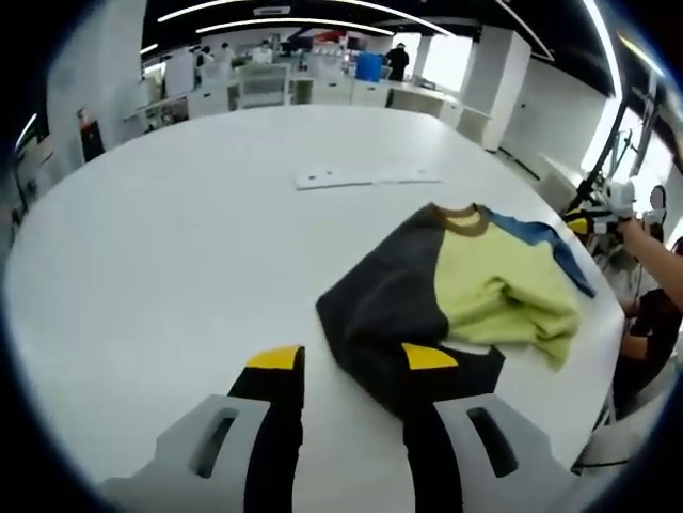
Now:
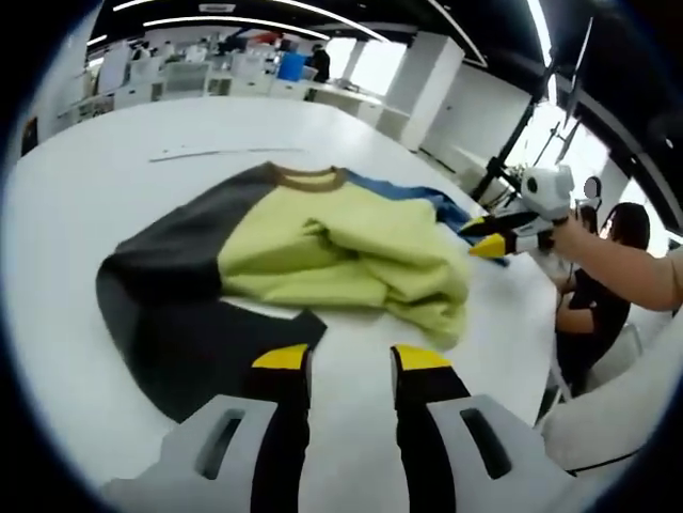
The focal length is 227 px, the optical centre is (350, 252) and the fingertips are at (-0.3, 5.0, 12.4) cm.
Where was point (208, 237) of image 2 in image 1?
[422, 291]
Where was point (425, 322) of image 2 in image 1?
[551, 350]
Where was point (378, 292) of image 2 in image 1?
[531, 331]
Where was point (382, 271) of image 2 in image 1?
[535, 316]
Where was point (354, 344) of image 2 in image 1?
[517, 370]
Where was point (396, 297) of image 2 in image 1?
[540, 334]
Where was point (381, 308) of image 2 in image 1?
[528, 340]
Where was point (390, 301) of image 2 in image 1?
[535, 337]
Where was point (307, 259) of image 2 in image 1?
[492, 308]
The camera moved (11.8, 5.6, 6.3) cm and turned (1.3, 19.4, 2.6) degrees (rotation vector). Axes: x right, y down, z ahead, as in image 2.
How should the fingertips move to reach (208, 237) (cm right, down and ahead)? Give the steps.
Match in image 1: (422, 291)
Lens distortion: too large to triangulate
Depth by eye ≈ 17.0 cm
Right of the camera ≈ -12.4 cm
Down from the camera ≈ -1.3 cm
From the fingertips = (right, down, depth) - fingertips = (-12.4, -1.3, 17.0) - (-0.3, 5.0, 12.4) = (-12.1, -6.3, 4.6) cm
Would closing now pinch that exact spot? no
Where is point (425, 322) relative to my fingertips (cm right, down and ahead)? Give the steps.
Match in image 1: (551, 350)
Lens distortion: too large to triangulate
Depth by eye ≈ 18.4 cm
Right of the camera ≈ 6.5 cm
Down from the camera ≈ 6.0 cm
From the fingertips = (right, down, depth) - fingertips = (6.5, 6.0, 18.4) - (-0.3, 5.0, 12.4) = (6.8, 1.0, 6.0) cm
Would closing now pinch that exact spot? no
